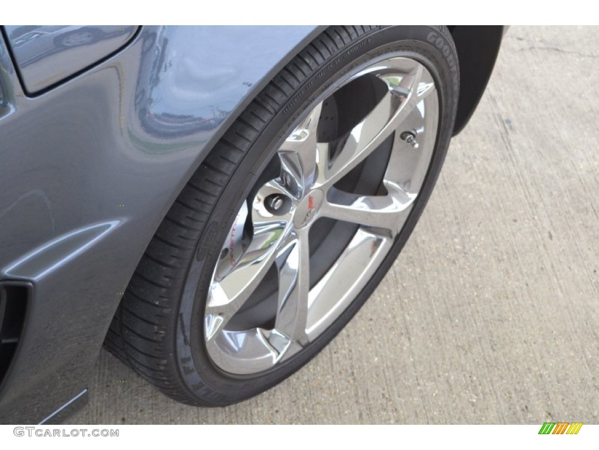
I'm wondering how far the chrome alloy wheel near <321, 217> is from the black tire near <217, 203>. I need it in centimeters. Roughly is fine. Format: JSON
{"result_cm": 38}

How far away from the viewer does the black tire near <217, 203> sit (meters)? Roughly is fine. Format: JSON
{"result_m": 1.20}

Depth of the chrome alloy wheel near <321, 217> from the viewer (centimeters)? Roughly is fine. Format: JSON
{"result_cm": 156}

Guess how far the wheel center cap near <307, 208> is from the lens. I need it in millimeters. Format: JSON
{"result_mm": 1444}

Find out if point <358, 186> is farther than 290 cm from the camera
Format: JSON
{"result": false}

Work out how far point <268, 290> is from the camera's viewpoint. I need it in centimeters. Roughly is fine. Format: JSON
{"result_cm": 159}

